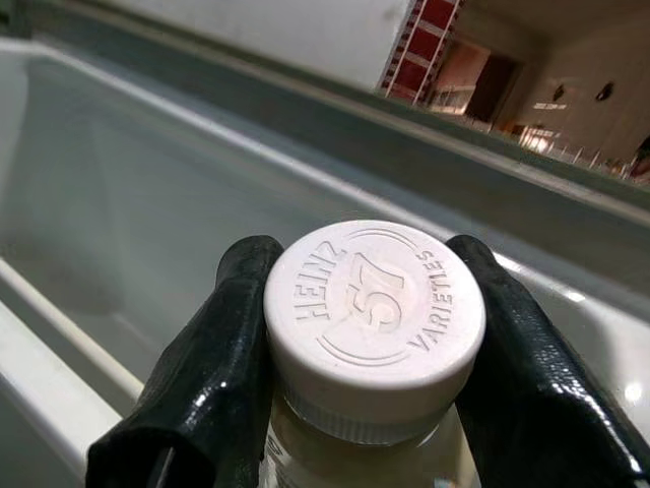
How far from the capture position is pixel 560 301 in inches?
5.64

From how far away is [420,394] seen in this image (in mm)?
60

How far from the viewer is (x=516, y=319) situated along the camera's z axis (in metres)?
0.065

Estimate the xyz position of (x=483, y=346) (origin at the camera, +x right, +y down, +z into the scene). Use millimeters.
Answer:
(27, 18, 67)

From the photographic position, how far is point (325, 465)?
0.254 feet

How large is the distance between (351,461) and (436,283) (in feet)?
0.121

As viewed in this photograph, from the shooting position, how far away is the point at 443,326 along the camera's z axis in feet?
0.213

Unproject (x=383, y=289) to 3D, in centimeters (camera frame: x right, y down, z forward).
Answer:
(1.0, 0.9, 7.0)

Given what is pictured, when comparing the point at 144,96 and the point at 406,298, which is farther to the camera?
the point at 144,96

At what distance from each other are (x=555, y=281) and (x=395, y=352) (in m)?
0.113

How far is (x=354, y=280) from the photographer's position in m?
0.071

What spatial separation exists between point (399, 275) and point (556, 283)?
103 millimetres

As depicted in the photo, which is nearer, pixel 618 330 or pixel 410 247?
pixel 410 247

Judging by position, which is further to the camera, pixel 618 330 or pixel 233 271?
pixel 618 330

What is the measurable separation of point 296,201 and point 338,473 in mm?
137

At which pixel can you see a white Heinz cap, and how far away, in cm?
(375, 316), 6.6 cm

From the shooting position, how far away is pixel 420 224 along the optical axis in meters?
0.174

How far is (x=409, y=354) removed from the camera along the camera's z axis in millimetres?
62
